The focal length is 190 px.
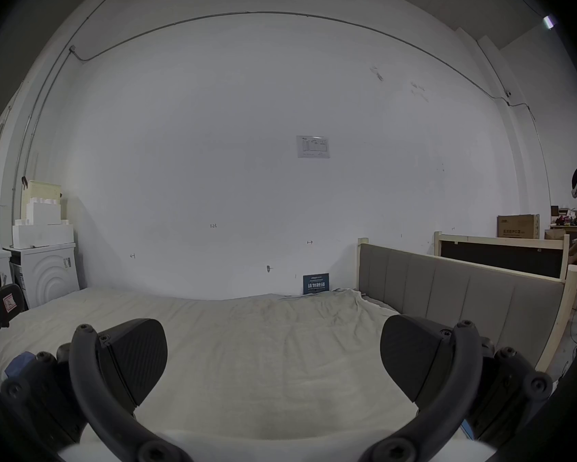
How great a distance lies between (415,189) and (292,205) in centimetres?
103.7

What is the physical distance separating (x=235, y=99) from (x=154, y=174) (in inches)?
30.76

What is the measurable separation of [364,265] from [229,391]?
96.2 centimetres

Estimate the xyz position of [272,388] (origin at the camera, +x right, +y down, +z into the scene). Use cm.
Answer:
(-3.7, 44.1, 42.9)

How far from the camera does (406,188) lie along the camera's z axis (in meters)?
1.34

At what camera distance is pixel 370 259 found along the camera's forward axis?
3.390 ft

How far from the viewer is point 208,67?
1092mm

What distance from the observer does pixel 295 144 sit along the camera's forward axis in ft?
3.97

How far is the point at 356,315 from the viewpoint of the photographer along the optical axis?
81.7 centimetres

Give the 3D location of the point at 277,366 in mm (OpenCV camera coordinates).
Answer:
(-28, 432, 526)

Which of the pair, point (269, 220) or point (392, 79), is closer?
point (269, 220)

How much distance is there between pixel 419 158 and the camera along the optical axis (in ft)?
4.45

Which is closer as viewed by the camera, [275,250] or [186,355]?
[186,355]

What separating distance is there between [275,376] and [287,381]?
0.142 ft

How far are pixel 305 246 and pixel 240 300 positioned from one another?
1.739 ft

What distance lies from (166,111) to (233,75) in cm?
58.1

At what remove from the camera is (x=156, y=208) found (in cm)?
109.8

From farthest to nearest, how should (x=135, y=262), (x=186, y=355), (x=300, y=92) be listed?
(x=300, y=92)
(x=135, y=262)
(x=186, y=355)

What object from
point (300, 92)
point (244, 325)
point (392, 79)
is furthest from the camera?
point (392, 79)

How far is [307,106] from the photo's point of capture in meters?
1.21

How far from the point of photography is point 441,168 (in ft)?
4.59

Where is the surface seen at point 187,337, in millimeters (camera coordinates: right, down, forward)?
(-402, 439, 641)

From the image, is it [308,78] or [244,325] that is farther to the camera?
[308,78]
